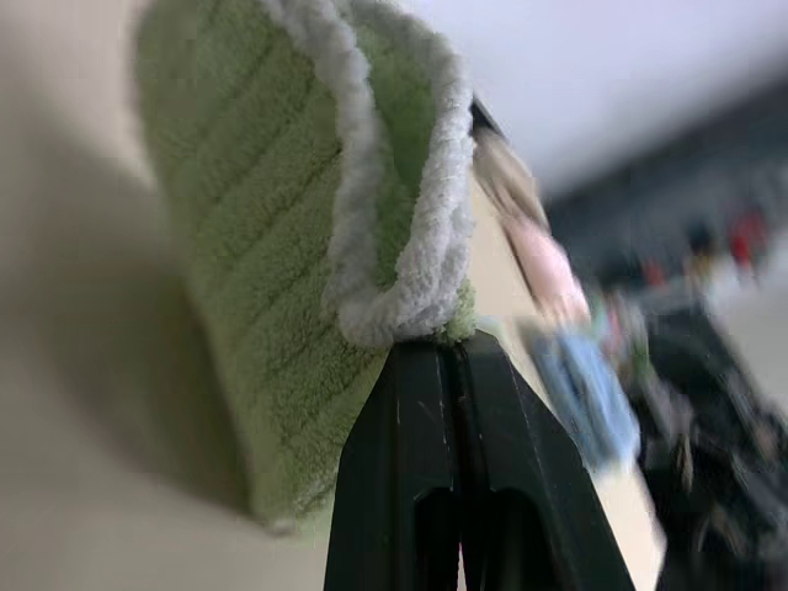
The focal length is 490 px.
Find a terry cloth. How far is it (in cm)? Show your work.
Pixel: (589, 403)
Opposite edges: (558, 333), (617, 463)
Size in the image = √((617 − 558)² + (463 − 333)²) = 143 px
True size ≈ 13.8 cm
Distance from the camera = focal length × true size ÷ size in the image = 490 × 13.8 ÷ 143 = 47.3 cm
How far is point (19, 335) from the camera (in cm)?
11.3
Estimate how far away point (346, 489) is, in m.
0.061
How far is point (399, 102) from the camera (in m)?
0.102
